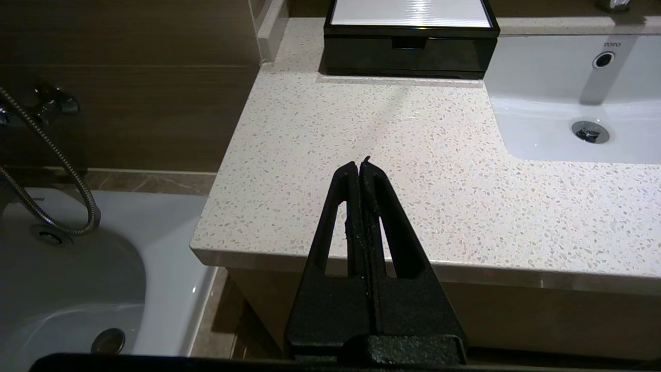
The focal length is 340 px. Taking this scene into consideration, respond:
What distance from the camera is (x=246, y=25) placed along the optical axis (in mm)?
455

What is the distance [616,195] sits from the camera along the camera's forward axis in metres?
0.322

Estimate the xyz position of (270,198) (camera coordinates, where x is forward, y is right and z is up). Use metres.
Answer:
(0.344, -0.063, -0.010)

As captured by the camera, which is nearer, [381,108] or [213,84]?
[381,108]

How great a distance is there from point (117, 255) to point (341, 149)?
0.567 metres

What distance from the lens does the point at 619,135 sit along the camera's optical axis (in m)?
0.561

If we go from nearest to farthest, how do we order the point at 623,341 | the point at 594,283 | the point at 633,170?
the point at 594,283 < the point at 633,170 < the point at 623,341

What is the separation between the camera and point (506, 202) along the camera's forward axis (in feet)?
1.067

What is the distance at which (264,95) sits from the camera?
1.484ft

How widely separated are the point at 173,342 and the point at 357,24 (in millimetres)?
506

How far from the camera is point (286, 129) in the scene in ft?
1.336

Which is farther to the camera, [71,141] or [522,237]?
[71,141]

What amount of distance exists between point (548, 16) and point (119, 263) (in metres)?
0.923

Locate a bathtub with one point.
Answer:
(66, 289)

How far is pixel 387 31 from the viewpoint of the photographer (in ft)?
1.368

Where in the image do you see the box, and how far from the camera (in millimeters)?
(410, 43), 425 millimeters

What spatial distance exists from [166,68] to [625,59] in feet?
2.443

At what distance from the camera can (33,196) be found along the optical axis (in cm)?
67.9

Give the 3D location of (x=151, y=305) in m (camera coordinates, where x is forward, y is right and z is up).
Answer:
(0.515, -0.280, -0.182)
